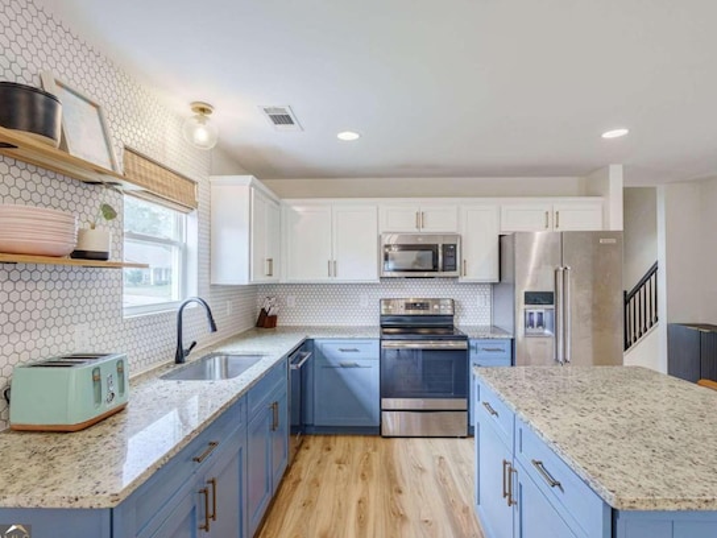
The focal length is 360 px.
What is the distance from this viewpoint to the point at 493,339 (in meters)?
3.23

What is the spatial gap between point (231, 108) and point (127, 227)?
0.95 metres

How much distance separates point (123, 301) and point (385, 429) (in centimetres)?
233

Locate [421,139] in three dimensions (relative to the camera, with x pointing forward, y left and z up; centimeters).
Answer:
(279, -49, 100)

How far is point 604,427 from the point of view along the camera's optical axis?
1199mm

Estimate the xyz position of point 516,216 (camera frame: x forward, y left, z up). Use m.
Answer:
(3.53, -1.56, 0.51)

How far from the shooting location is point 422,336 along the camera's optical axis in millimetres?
3238

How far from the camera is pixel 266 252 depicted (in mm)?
3215

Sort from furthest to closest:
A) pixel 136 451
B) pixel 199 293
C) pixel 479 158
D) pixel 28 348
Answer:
pixel 479 158 > pixel 199 293 > pixel 28 348 > pixel 136 451

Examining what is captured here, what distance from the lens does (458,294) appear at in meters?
3.82

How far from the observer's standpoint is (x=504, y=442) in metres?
1.59

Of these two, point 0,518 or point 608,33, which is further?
point 608,33

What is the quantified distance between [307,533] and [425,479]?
0.92 m

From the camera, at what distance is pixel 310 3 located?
1415 millimetres

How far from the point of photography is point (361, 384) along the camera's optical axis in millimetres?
3262

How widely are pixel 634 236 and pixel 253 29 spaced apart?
6.31 metres

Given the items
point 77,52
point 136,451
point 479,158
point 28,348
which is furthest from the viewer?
point 479,158

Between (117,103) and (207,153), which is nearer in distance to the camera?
(117,103)

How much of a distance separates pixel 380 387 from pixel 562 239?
205 centimetres

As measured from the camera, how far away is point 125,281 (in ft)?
6.50

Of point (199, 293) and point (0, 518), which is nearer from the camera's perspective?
point (0, 518)

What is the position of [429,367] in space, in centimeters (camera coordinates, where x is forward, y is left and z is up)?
(322, -64, -88)

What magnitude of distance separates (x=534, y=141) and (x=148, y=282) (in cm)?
294
